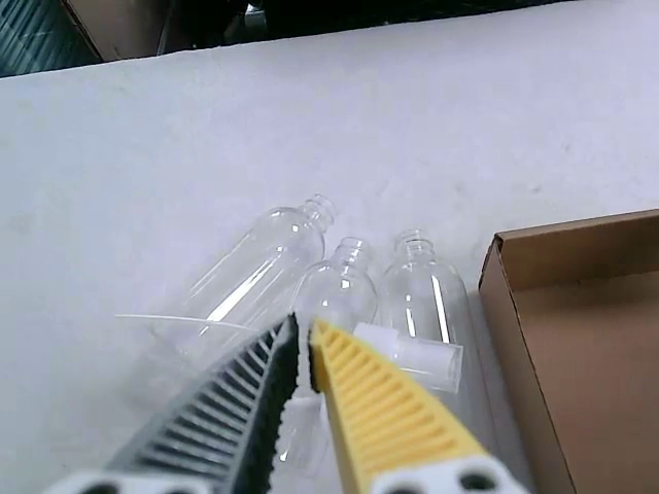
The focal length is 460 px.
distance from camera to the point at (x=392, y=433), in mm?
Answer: 91mm
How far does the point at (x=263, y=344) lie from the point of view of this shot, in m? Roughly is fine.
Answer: 0.12m
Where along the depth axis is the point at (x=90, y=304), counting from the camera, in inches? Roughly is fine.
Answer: 11in
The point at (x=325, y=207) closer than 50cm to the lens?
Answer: yes
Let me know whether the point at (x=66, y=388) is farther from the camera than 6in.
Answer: yes
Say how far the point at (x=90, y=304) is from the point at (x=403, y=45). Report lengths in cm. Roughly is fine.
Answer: 29cm
